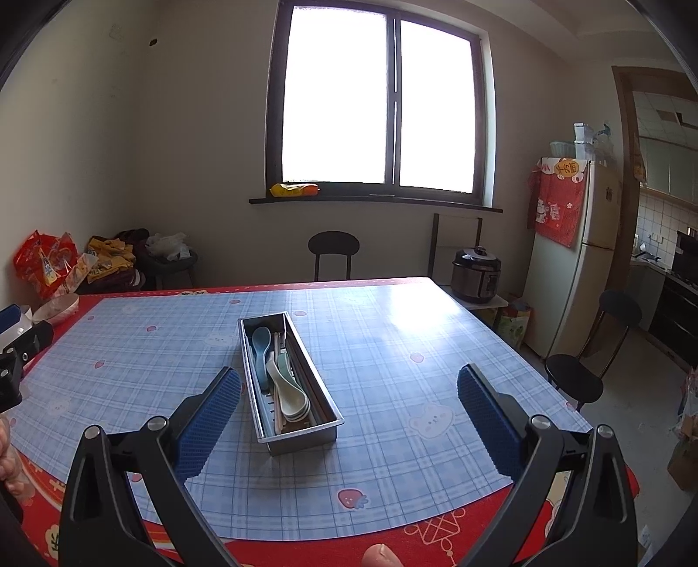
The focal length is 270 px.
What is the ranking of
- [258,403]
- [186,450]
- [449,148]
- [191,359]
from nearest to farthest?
1. [186,450]
2. [258,403]
3. [191,359]
4. [449,148]

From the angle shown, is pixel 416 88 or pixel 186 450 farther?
pixel 416 88

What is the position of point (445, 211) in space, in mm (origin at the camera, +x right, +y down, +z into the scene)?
(599, -481, 1511)

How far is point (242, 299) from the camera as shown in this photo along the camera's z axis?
0.646 metres

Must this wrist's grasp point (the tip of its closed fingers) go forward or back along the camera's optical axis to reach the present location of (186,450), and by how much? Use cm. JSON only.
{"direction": "back", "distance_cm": 6.8}

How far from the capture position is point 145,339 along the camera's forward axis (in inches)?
17.44

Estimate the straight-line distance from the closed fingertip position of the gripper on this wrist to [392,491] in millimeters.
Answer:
200

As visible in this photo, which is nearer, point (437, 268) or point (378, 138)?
point (378, 138)

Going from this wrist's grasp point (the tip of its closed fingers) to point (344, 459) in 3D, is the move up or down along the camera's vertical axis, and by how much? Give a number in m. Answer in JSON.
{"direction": "down", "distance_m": 0.155}

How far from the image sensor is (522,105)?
4.139 feet

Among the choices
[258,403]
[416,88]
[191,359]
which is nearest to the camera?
[258,403]

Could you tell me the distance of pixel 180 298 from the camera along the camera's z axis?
0.635 meters

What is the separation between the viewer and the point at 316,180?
4.715 feet

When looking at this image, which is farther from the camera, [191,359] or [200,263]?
[200,263]

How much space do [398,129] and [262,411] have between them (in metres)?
1.606

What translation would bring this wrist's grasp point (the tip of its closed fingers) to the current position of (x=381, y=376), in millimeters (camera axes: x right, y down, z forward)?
(53, 97, 272)

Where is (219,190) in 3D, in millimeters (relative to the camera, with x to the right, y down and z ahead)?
(-669, -523, 1225)

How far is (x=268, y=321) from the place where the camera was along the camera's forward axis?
0.494m

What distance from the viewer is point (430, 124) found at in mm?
1416

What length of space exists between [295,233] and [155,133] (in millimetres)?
1036

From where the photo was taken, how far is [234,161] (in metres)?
1.193

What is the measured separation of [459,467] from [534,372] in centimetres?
25.2

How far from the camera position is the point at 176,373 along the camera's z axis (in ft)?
1.210

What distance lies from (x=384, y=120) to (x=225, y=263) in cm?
123.8

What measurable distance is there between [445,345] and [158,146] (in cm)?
161.3

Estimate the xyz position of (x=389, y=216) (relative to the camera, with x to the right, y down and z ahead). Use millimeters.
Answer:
(236, -417, 1460)

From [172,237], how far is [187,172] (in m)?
0.383
